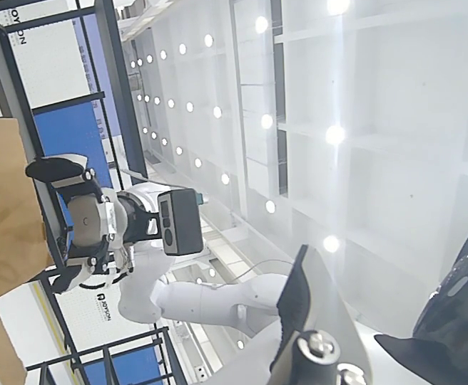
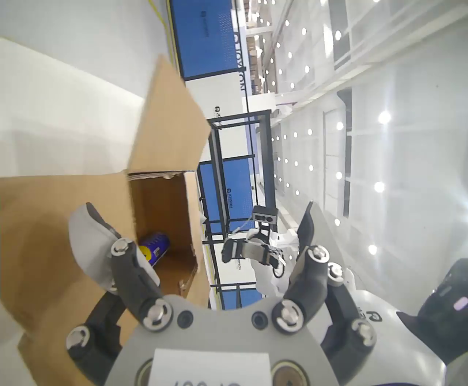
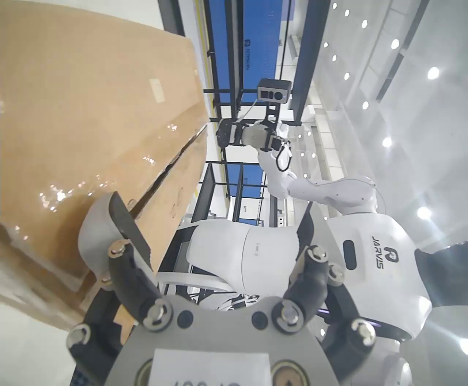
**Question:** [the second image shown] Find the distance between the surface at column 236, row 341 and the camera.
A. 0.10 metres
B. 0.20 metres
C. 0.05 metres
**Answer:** C

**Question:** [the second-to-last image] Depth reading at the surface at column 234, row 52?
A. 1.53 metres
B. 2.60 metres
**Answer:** B

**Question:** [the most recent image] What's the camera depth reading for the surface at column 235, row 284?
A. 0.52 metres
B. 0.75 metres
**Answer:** A

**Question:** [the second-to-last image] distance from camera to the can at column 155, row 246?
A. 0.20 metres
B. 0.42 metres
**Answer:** B

